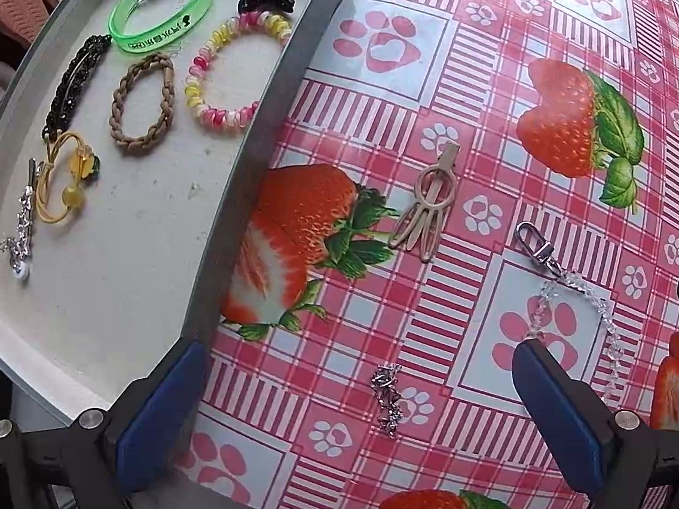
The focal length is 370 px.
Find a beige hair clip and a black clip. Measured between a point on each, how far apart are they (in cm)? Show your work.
Beige hair clip: pixel (428, 202), depth ≈ 16.5 cm
Black clip: pixel (75, 83), depth ≈ 17.5 cm
Difference in the image plane ≈ 23.5 cm
Depth difference = 17.5 − 16.5 = 1.0 cm
Distance = √(difference in the image plane² + depth difference²) = √(23.5² + 1.0²) = 23.5 cm
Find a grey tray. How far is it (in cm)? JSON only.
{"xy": [290, 65], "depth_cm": 15.7}
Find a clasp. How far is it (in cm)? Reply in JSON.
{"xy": [544, 252], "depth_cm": 16.1}
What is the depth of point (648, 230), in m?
0.17
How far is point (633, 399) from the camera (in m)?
0.15
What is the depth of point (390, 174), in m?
0.17
